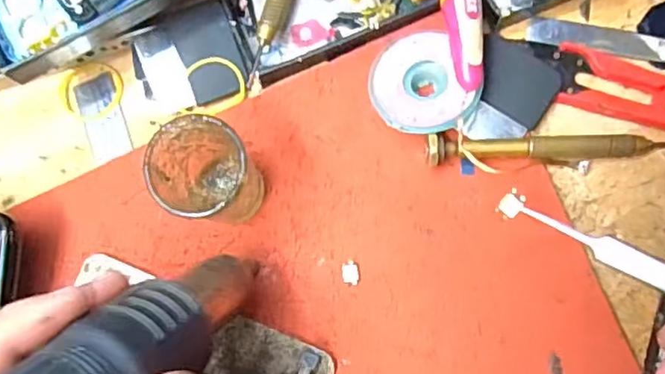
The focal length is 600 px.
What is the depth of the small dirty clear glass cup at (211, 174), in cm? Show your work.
Edges: (143, 173), (261, 173)
True size ≈ 4.7 cm
Size in pixels = 261 − 143 = 118 px
Depth = focal length × true size ÷ size in pixels = 600 × 4.7 ÷ 118 = 23.9 cm
